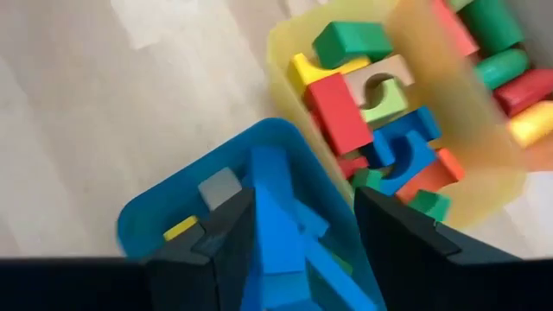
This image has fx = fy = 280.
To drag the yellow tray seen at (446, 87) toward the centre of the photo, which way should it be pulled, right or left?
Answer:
Left
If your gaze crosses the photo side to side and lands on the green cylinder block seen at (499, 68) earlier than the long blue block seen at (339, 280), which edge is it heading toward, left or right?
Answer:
Left
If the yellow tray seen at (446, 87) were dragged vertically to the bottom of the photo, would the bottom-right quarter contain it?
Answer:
Yes
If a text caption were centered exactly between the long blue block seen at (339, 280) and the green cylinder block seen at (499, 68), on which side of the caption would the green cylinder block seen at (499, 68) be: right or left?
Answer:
Right
